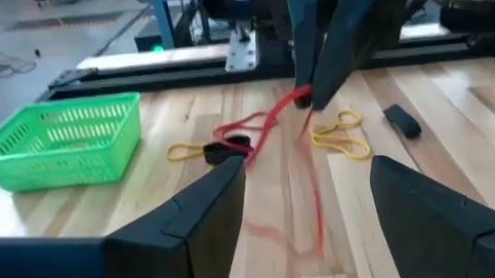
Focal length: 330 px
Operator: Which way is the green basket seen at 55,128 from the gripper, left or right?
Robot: Left.
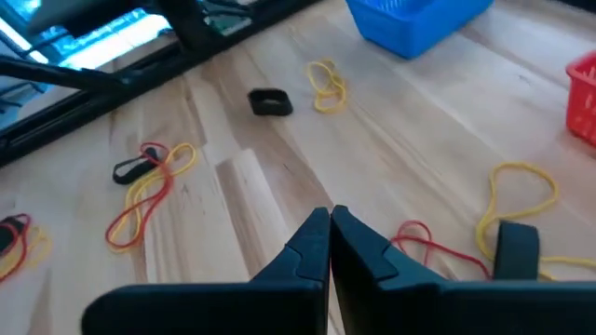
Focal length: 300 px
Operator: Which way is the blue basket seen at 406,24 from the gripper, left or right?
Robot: Right.
